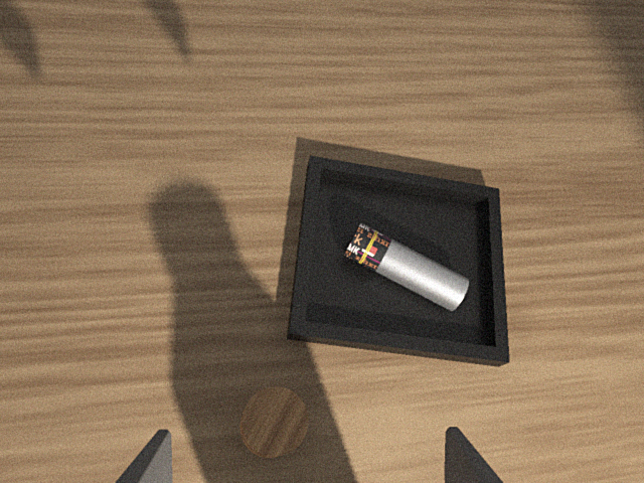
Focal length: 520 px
how far is it the spot at (521, 405) to the spot at (110, 95)
Give it in inches. Roughly is fine. Reply in plain English. Measured point to point, the spot at (521, 405) and the spot at (110, 95) are 12 inches apart.
Check which of the tray located at (380, 303) and the cylinder located at (274, 422) is farther from the camera. Reply in plain English. Comparing how far the tray located at (380, 303) and the cylinder located at (274, 422) are from the camera, the farther is the tray.
The spot at (169, 197) is further than the spot at (142, 427) by how much, in inches? Roughly is fine. Reply in plain English. The spot at (169, 197) is more remote from the camera than the spot at (142, 427) by 2 inches.
